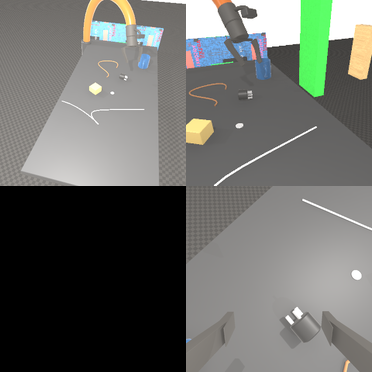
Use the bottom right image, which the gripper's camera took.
Q1. How should I move — left/right, up/down — so the gripper aims at the coin seen at (356, 274)?
A1. Right: 16.5 cm and up: 0.2 cm

Q2. Is the plug seen at (304, 325) higher or lower than the gripper's aim point in the wrist camera, and by what distance?
A2. Down: 5.3 cm

Q3. Should the jaws be shifted right to match up with the plug seen at (304, 325)?
A3. Yes

Q4. How much more must the gripper move forward for its fingers to be level with the plug seen at (304, 325)?
A4. 7.1 cm

